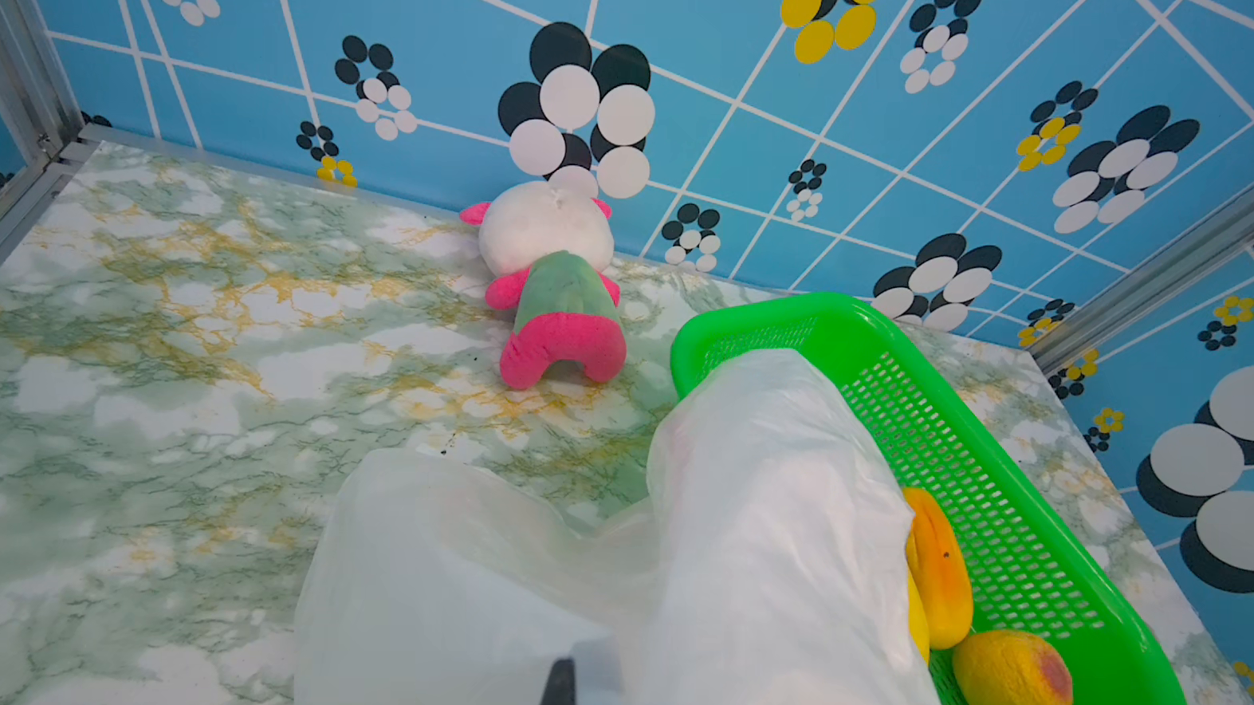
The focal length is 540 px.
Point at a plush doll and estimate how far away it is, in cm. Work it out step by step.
Pixel: (545, 233)
Edges: (532, 182), (553, 362)
Apparent span = √((553 − 532)² + (362 − 182)²) = 181 px
Actual span ≈ 15.9 cm
Distance = focal length × actual span / apparent span = 540 × 15.9 / 181 = 47.4 cm
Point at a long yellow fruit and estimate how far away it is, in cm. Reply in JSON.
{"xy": [938, 572], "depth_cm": 41.7}
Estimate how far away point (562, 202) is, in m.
0.469
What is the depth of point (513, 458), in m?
0.416
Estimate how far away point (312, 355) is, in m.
0.412
